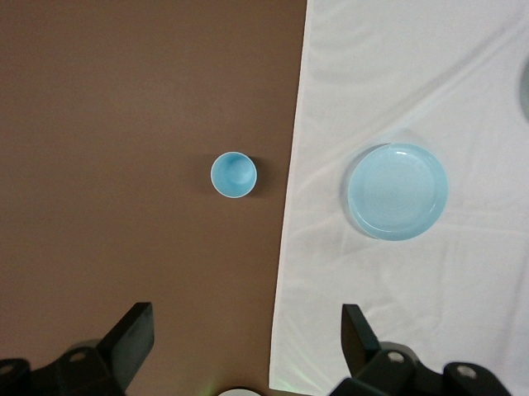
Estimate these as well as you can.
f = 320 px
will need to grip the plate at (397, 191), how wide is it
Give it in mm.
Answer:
188
